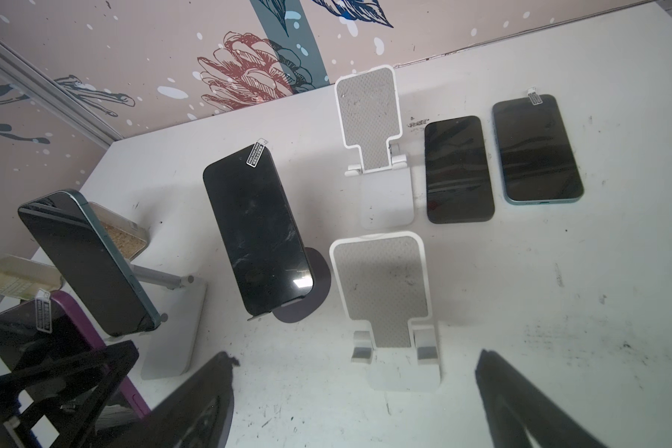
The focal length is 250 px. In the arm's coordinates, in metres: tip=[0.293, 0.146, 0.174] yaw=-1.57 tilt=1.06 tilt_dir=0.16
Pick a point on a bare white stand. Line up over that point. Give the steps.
Bare white stand: at (380, 286)
Where the gripper would land: (405, 380)
Error right in the picture ≈ -0.001 m
Error up in the picture ≈ 0.052 m
Picture right, in the arm's axes = (cos(yaw), sin(yaw)) = (cos(-1.57), sin(-1.57)) = (0.001, -1.000)
Picture up, in the arm's axes = (-sin(yaw), cos(yaw)) = (1.000, 0.001)
Move = error right * picture right + error up * picture up = -0.001 * (0.001, -1.000) + 0.052 * (1.000, 0.001) = (0.052, 0.001) m
Target = tip + move = (0.293, 0.146) + (0.052, 0.001) = (0.345, 0.147) m
Length of the move = sqrt(0.052^2 + 0.001^2) = 0.052 m
Lined up to begin with (within 0.02 m)? 0.052 >= 0.02, so no
